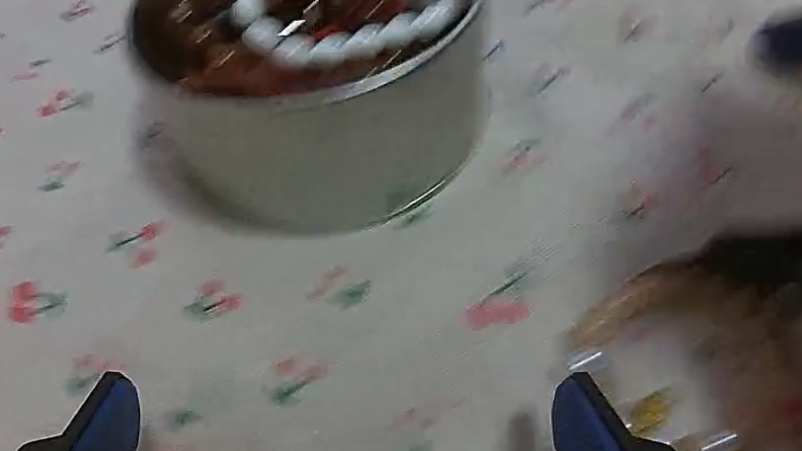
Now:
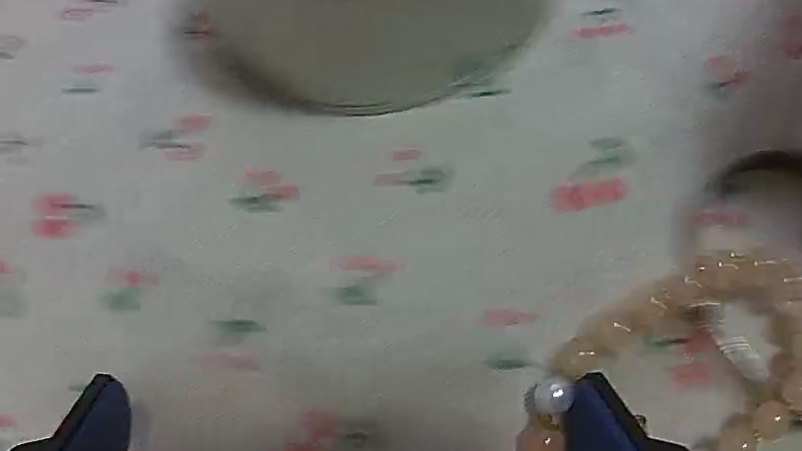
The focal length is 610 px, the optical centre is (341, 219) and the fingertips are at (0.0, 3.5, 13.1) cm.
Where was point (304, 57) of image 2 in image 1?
[253, 183]
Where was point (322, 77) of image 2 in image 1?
[268, 200]
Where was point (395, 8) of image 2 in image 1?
[335, 148]
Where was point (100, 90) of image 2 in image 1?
[69, 188]
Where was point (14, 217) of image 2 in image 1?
out of view
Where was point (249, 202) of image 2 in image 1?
[198, 308]
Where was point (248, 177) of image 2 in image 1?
[198, 284]
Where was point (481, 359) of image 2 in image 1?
out of view
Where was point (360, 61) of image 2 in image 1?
[303, 190]
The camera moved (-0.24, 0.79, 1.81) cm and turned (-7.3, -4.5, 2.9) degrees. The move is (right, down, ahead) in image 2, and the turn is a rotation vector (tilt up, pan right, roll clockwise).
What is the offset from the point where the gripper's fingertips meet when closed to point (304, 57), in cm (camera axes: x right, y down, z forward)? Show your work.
Match in image 1: (253, 183)
Lens distortion: small
Without the rotation = (253, 183) rotated by (7.3, 4.5, -2.9) degrees = (297, 108)
Disparity in y = 108 − 57 = 51 px
Pixels from centre = 108 − 219 = -111 px
Depth = (focal length × move down − pixels from centre × move ahead) / disparity = (610 × 0.79 − (-111) × 1.81) / 51 = (481.9 − (-200.91)) / 51 = 682.81 / 51 = 13.4 cm
Right of the camera = (x − centre x) × depth / focal length = (304 − 341) × 13.4 / 610 = -0.8 cm
Down from the camera = (y − centre y) × depth / focal length = (57 − 219) × 13.4 / 610 = -3.6 cm
Offset = (right, down, depth) − fingertips = (-0.8, -3.6, 13.4) − (0.0, 3.5, 13.1) = (-0.8, -7.1, 0.3) cm
Is that point where the fingertips would close? no
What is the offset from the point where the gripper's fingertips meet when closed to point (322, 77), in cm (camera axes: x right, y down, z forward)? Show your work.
Match in image 1: (268, 200)
Lens distortion: small
Without the rotation = (268, 200) rotated by (7.3, 4.5, -2.9) degrees = (313, 124)
Disparity in y = 124 − 77 = 47 px
Pixels from centre = 124 − 219 = -95 px
Depth = (focal length × move down − pixels from centre × move ahead) / disparity = (610 × 0.79 − (-95) × 1.81) / 47 = (481.9 − (-171.95)) / 47 = 653.85 / 47 = 13.9 cm
Right of the camera = (x − centre x) × depth / focal length = (322 − 341) × 13.9 / 610 = -0.4 cm
Down from the camera = (y − centre y) × depth / focal length = (77 − 219) × 13.9 / 610 = -3.2 cm
Offset = (right, down, depth) − fingertips = (-0.4, -3.2, 13.9) − (0.0, 3.5, 13.1) = (-0.4, -6.7, 0.8) cm
Is that point where the fingertips would close? no
